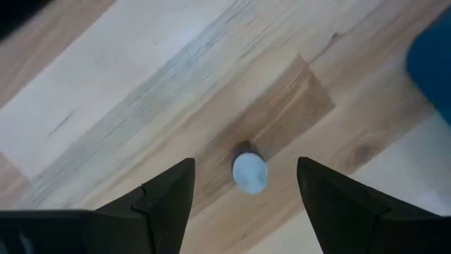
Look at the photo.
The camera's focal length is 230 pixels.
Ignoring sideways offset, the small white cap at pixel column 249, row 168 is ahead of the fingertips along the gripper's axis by 0.013 m.
